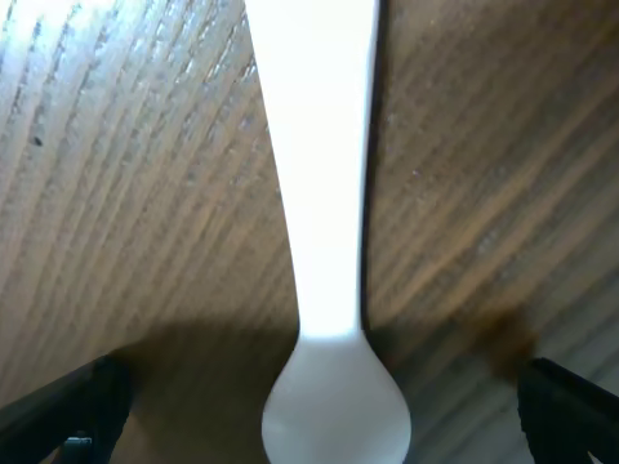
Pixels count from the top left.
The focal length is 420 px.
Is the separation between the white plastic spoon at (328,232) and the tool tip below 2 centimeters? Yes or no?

no

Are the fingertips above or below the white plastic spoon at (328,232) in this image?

below

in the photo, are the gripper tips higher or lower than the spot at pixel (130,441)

higher

